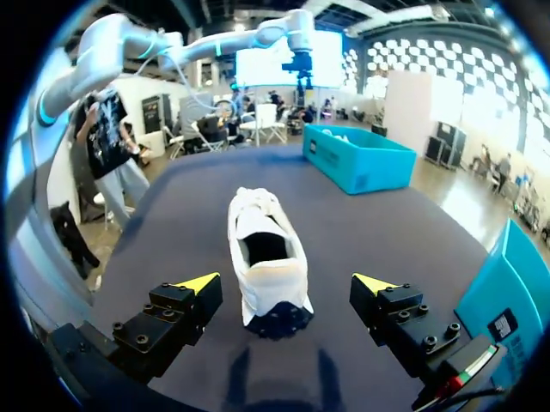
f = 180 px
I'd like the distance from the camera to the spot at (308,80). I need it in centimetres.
53.6 centimetres

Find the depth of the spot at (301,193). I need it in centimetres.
49.5 centimetres

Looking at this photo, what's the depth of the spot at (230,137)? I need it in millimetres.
3465 millimetres

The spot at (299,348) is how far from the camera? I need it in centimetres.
17.9 centimetres

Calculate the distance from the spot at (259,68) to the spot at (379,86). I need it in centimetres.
528.9 centimetres

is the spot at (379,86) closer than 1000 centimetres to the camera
yep

